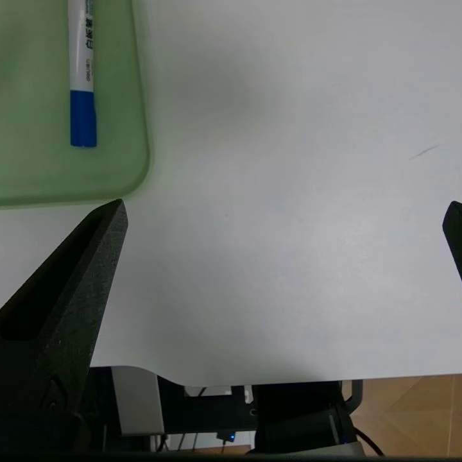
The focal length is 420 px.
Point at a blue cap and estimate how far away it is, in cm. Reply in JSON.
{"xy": [83, 106], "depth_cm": 28.7}
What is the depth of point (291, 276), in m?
0.335
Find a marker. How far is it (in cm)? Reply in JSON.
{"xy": [86, 133], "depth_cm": 29.2}
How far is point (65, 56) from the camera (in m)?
0.292
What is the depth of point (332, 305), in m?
0.341
